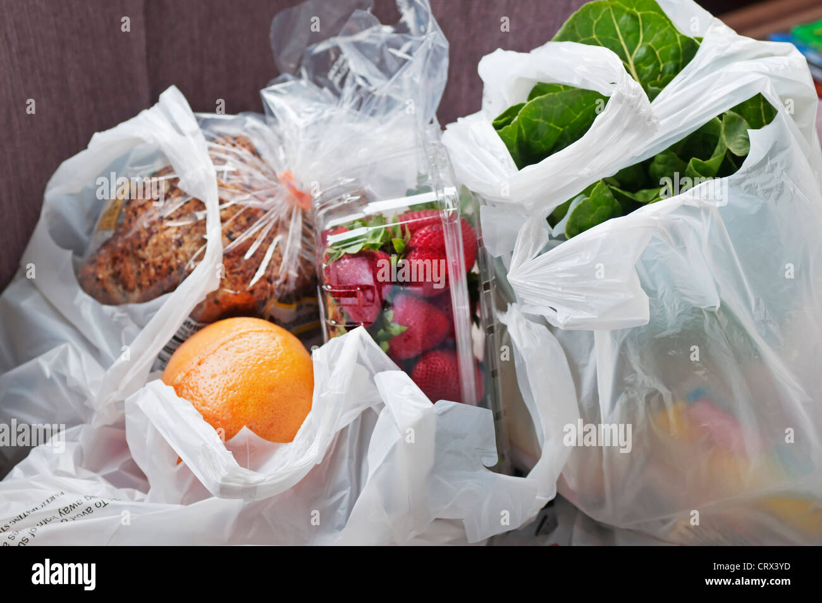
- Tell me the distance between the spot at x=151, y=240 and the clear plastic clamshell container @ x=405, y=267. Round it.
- I'd say 18 cm.
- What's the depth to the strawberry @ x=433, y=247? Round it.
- 63 cm.
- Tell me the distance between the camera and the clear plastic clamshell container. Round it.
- 62 cm.
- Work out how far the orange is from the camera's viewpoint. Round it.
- Looks like 63 cm.
